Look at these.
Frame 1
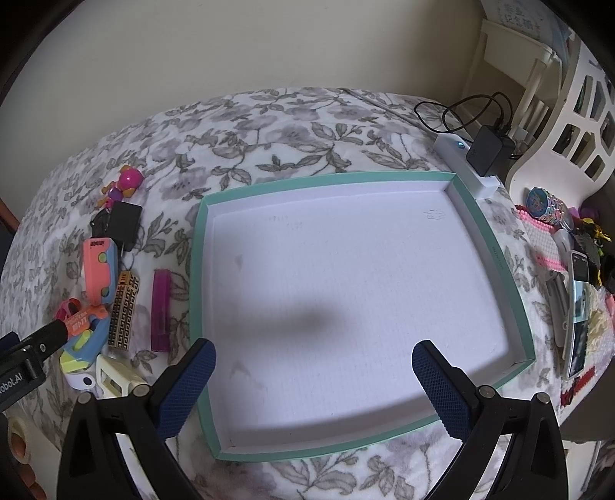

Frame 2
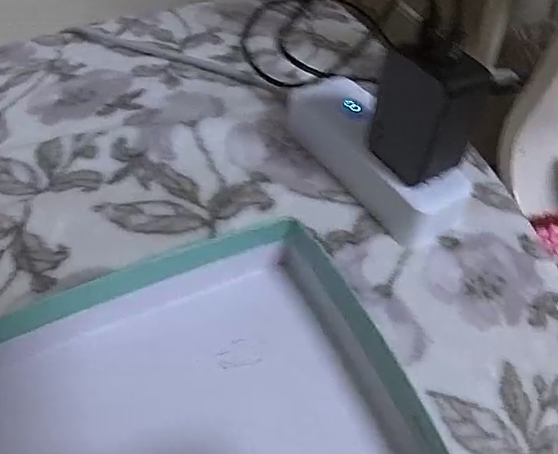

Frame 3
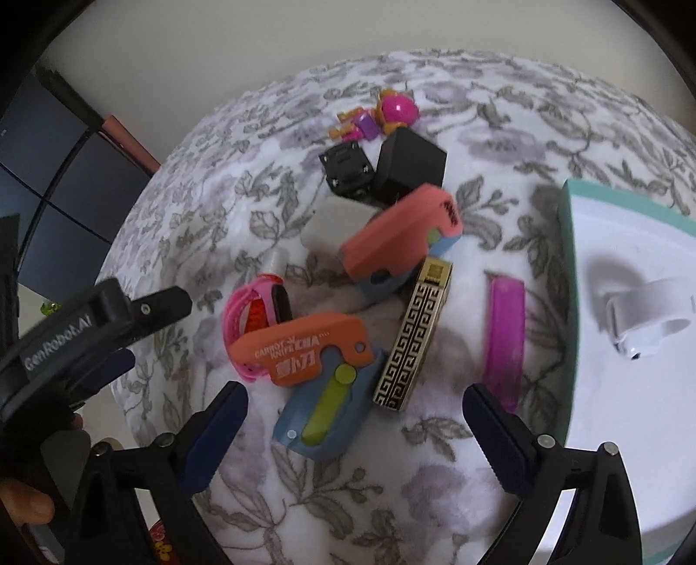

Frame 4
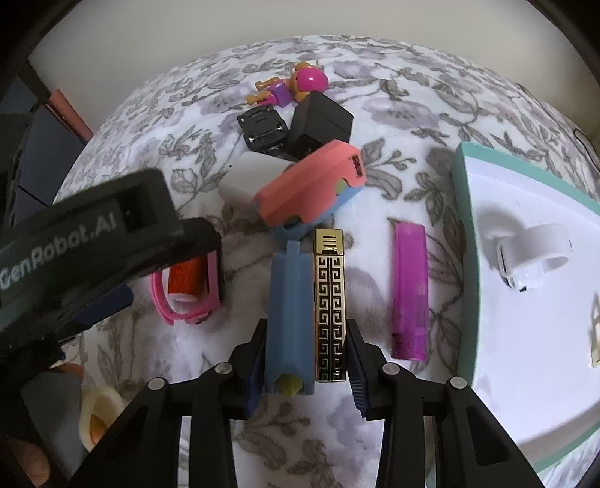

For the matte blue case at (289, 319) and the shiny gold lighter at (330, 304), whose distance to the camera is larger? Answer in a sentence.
Depth comparison of the matte blue case at (289, 319) and the shiny gold lighter at (330, 304): the farther is the shiny gold lighter.

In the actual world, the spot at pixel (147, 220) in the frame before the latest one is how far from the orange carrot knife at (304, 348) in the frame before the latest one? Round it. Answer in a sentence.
The actual distance between the spot at pixel (147, 220) in the frame before the latest one and the orange carrot knife at (304, 348) in the frame before the latest one is close to 0.50 m.

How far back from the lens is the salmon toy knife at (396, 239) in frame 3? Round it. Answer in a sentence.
From the lens, the salmon toy knife at (396, 239) in frame 3 is about 0.13 m away.

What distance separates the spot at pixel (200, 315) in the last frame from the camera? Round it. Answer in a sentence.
The spot at pixel (200, 315) in the last frame lies at roughly 0.13 m from the camera.

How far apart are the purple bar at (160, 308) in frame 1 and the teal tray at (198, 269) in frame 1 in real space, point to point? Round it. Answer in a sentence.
Taking depth into account, the purple bar at (160, 308) in frame 1 and the teal tray at (198, 269) in frame 1 are 0.06 m apart.

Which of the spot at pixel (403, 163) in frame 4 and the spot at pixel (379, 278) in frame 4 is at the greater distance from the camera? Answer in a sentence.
Between the spot at pixel (403, 163) in frame 4 and the spot at pixel (379, 278) in frame 4, the greater distance from the camera belongs to the spot at pixel (403, 163) in frame 4.

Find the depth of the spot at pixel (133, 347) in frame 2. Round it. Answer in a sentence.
In camera coordinates, the spot at pixel (133, 347) in frame 2 has a depth of 0.22 m.

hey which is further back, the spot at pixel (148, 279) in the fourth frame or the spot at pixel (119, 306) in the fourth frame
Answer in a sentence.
Between the spot at pixel (119, 306) in the fourth frame and the spot at pixel (148, 279) in the fourth frame, the one that lies farther from the camera is the spot at pixel (148, 279) in the fourth frame.

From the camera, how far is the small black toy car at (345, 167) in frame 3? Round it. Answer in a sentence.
The range from the camera to the small black toy car at (345, 167) in frame 3 is 0.18 m.

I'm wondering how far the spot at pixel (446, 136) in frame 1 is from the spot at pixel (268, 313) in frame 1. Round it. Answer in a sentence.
The segment joining the spot at pixel (268, 313) in frame 1 and the spot at pixel (446, 136) in frame 1 has a length of 0.35 m.

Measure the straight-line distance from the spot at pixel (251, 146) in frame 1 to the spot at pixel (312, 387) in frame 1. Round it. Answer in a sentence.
Taking depth into account, the spot at pixel (251, 146) in frame 1 and the spot at pixel (312, 387) in frame 1 are 0.30 m apart.

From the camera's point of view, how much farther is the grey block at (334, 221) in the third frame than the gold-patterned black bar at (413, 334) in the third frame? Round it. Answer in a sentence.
From the camera, the grey block at (334, 221) in the third frame is more distant than the gold-patterned black bar at (413, 334) in the third frame by 0.03 m.

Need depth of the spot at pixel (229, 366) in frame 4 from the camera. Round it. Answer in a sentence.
The camera is separated from the spot at pixel (229, 366) in frame 4 by 0.08 m.

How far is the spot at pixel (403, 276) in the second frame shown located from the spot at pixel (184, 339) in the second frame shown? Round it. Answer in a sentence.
The vector from the spot at pixel (403, 276) in the second frame shown to the spot at pixel (184, 339) in the second frame shown has a length of 0.12 m.

